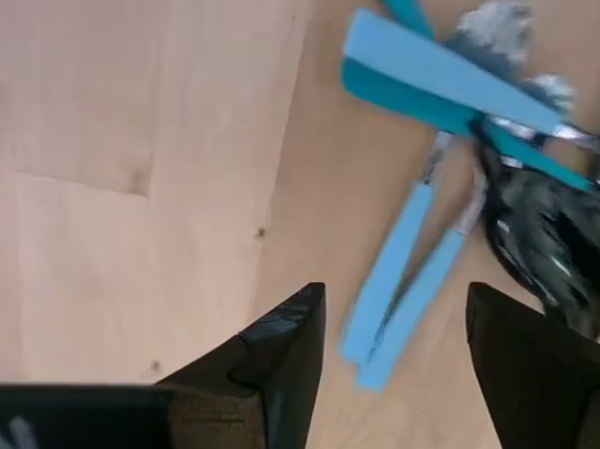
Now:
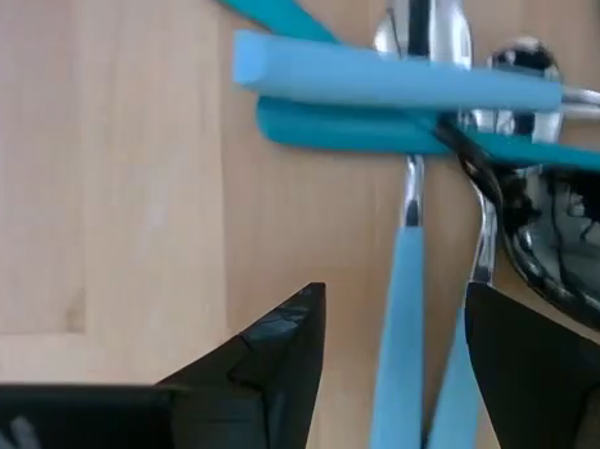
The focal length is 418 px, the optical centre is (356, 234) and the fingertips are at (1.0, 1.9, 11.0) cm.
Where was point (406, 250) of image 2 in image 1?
[417, 201]
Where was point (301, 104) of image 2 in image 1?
[383, 76]
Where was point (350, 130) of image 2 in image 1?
[412, 104]
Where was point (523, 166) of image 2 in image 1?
[516, 168]
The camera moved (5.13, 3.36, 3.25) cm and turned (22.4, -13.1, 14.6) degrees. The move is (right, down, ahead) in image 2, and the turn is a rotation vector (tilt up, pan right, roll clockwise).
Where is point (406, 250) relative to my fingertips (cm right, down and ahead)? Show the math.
Same point in image 1: (417, 201)
Lens distortion: small
Corrected for the turn = (417, 201) rotated by (-22.4, 13.1, -14.6) degrees = (535, 341)
Shift in x = 535 - 406 = 129 px
Pixels from centre = 535 - 356 = 179 px
Depth = (focal length * move right - pixels from centre * move ahead) / shift = (418 * 5.13 - 179 * 3.25) / 129 = (2144.34 - 581.75) / 129 = 1562.59 / 129 = 12.1 cm
Right of the camera = (x - centre x) * depth / focal length = (406 - 356) * 12.1 / 418 = 1.4 cm
Down from the camera = (y - centre y) * depth / focal length = (250 - 234) * 12.1 / 418 = 0.5 cm
Offset = (right, down, depth) - fingertips = (1.4, 0.5, 12.1) - (1.0, 1.9, 11.0) = (0.4, -1.4, 1.1) cm
Between the fingers? no
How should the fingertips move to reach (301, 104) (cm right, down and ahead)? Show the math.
Same point in image 1: (383, 76)
Lens distortion: small
Corrected for the turn = (383, 76) rotated by (-22.4, 13.1, -14.6) degrees = (457, 230)
Shift in x = 457 - 301 = 156 px
Pixels from centre = 457 - 356 = 101 px
Depth = (focal length * move right - pixels from centre * move ahead) / shift = (418 * 5.13 - 101 * 3.25) / 156 = (2144.34 - 328.25) / 156 = 1816.09 / 156 = 11.6 cm
Right of the camera = (x - centre x) * depth / focal length = (301 - 356) * 11.6 / 418 = -1.5 cm
Down from the camera = (y - centre y) * depth / focal length = (104 - 234) * 11.6 / 418 = -3.6 cm
Offset = (right, down, depth) - fingertips = (-1.5, -3.6, 11.6) - (1.0, 1.9, 11.0) = (-2.5, -5.5, 0.6) cm
Between the fingers? no
